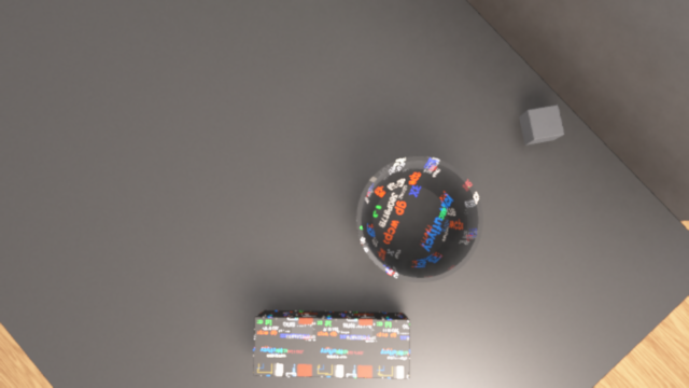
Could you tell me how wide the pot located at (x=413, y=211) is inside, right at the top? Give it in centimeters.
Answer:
12
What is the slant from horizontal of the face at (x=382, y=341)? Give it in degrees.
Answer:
0
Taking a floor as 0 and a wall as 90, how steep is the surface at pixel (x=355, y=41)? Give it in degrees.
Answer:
0
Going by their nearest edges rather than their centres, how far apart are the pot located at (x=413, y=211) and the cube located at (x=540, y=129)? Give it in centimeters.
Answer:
11
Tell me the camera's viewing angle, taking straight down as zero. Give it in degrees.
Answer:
6
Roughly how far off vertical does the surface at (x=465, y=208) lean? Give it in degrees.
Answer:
8
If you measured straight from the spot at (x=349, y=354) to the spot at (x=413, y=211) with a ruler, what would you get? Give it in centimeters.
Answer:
19
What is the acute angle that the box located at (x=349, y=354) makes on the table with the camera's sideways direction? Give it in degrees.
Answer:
1
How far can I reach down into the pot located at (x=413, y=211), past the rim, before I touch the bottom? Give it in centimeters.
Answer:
9
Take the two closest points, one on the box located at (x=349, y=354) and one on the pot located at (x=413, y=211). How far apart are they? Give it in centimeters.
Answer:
4
